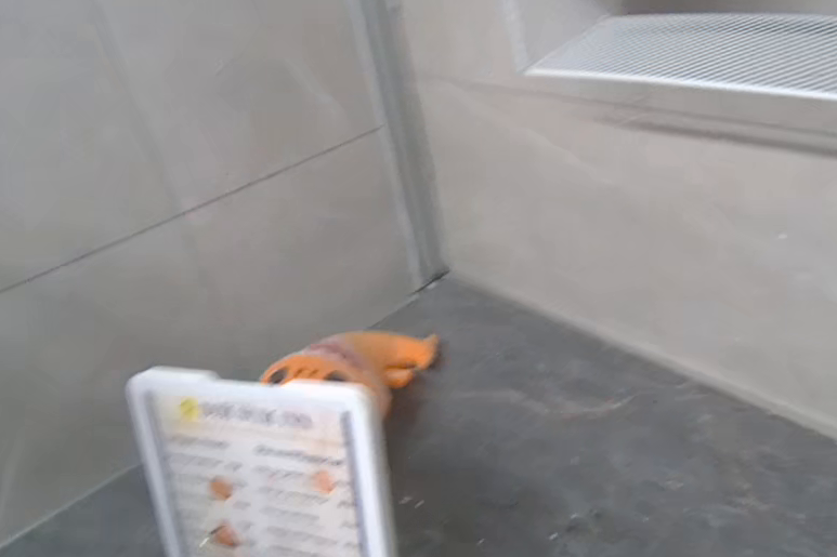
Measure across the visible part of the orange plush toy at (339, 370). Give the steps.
Actual size ≈ 14.4 cm
Edge pixels: (270, 366), (414, 376)
Size in pixels = √((414 - 270)² + (376 - 366)²) = 144 px
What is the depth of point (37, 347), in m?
0.720
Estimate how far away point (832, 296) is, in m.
0.574
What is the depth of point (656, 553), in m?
0.535
